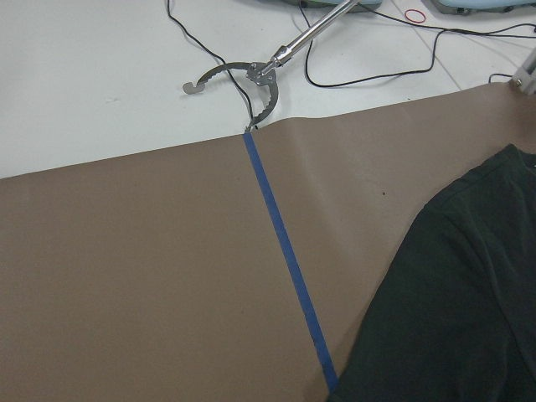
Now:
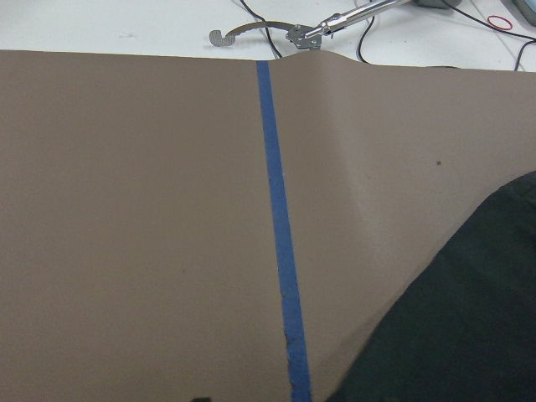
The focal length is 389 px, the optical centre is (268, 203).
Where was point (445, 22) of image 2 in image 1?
[371, 25]
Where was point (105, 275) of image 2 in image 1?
[197, 327]
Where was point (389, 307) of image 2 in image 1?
[368, 305]
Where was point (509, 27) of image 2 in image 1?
[423, 19]
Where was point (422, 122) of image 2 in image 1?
[368, 162]
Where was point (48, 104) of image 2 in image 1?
[108, 210]
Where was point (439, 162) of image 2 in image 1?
[384, 193]
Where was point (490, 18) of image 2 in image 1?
[407, 13]
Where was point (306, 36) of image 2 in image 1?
[263, 73]
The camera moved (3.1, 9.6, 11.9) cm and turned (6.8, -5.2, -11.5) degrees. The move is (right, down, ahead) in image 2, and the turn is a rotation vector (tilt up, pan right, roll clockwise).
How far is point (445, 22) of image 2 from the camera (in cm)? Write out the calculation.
Same point in image 1: (371, 25)
Lens distortion: small
With the camera's turn undone = (371, 25) rotated by (-6.8, 5.2, 11.5) degrees = (433, 100)
Disparity in y = 100 − 22 = 78 px
Pixels from centre = 100 − 203 = -103 px
Depth = (focal length × move down − pixels from centre × move ahead) ÷ disparity = (389 × 9.6 − (-103) × 11.9) ÷ 78 = (3734.4 − (-1225.7)) ÷ 78 = 4960.1 ÷ 78 = 63.6 cm
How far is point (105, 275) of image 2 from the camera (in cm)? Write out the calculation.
Same point in image 1: (197, 327)
Lens distortion: small
With the camera's turn undone = (197, 327) rotated by (-6.8, 5.2, 11.5) degrees = (202, 363)
Disparity in x = 202 − 105 = 97 px
Pixels from centre = 202 − 268 = -66 px
Depth = (focal length × move right − pixels from centre × move ahead) ÷ disparity = (389 × 3.1 − (-66) × 11.9) ÷ 97 = (1205.9 − (-785.4)) ÷ 97 = 1991.3 ÷ 97 = 20.5 cm
